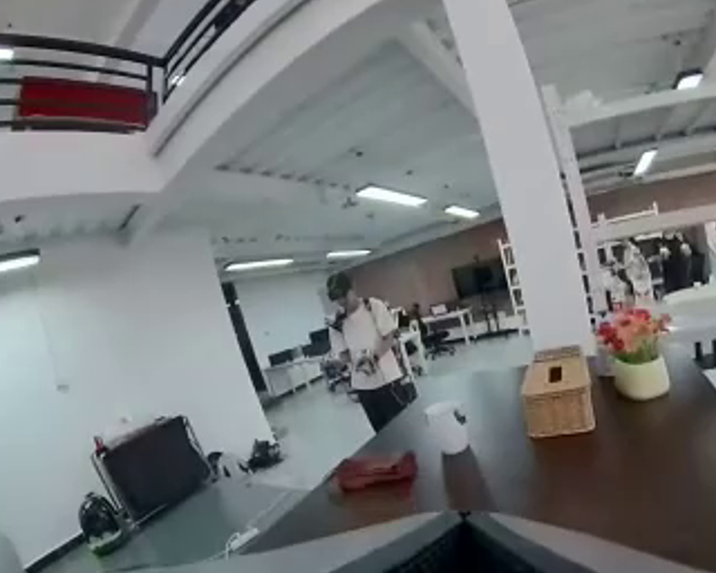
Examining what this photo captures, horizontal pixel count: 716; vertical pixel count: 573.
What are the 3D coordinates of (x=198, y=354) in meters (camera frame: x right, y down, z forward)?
(-1.716, 0.657, 3.617)

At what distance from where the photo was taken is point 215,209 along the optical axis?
3.704 metres

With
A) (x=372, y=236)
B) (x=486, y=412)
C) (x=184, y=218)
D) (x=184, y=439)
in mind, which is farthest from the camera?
(x=372, y=236)

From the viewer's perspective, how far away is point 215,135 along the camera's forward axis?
2010 millimetres

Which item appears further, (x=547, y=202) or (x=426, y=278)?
(x=426, y=278)

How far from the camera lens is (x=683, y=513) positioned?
0.664ft

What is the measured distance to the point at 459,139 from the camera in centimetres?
329.1

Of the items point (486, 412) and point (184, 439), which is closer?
point (486, 412)

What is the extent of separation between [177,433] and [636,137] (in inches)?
145.68

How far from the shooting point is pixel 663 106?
0.772 metres

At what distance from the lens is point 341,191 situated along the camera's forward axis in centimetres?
405.7

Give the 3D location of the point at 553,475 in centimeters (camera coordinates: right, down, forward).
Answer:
(27.8, 27.9, 38.7)

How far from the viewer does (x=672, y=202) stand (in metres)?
3.213

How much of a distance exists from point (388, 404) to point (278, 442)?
8.174 feet

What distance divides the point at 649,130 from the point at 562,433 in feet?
4.517

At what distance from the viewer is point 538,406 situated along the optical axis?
1.650ft

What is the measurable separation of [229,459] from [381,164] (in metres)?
3.365

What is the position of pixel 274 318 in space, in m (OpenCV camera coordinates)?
(-1.310, 0.479, 5.463)

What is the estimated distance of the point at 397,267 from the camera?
516.9cm

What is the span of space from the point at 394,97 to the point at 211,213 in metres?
2.330

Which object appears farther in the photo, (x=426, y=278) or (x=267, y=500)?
(x=426, y=278)

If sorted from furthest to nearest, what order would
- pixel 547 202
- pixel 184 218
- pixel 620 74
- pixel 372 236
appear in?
pixel 372 236 → pixel 184 218 → pixel 620 74 → pixel 547 202

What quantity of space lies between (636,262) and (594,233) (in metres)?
0.518
